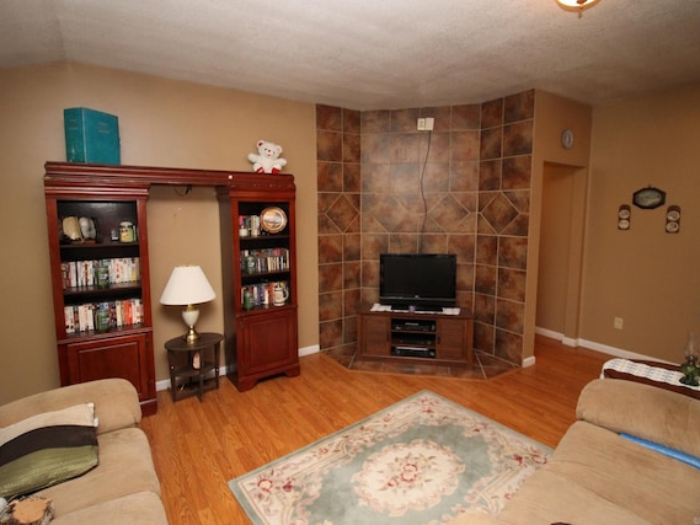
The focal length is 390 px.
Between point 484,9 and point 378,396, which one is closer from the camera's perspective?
point 484,9

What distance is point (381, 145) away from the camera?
429cm

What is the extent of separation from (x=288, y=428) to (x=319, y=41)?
2.64 meters

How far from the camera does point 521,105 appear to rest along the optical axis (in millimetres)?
3683

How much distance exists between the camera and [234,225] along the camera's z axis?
319 centimetres

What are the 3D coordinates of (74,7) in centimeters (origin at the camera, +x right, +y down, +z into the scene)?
(-142, -131, 197)

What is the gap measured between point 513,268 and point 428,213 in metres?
1.05

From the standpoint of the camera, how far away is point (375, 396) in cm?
329

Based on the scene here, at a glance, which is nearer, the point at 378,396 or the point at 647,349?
the point at 378,396

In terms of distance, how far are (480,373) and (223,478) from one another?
2485 mm

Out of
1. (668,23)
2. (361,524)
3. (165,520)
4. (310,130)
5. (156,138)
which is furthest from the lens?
(310,130)

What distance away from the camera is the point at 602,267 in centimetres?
430

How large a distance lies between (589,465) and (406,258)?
2.62 m

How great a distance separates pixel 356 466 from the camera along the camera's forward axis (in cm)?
237

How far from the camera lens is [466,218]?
13.8 feet

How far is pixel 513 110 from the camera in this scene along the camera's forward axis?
3.75 metres

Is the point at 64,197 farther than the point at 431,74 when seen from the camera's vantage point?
No

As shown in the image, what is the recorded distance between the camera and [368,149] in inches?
170

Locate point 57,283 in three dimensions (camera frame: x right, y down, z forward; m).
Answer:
(-1.98, 0.14, 2.57)

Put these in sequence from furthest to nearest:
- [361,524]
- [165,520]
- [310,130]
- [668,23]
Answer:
[310,130], [668,23], [361,524], [165,520]

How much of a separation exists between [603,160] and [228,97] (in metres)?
3.85

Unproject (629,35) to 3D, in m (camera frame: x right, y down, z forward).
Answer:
(1.73, -1.41, 2.46)

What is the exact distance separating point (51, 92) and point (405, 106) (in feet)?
10.1
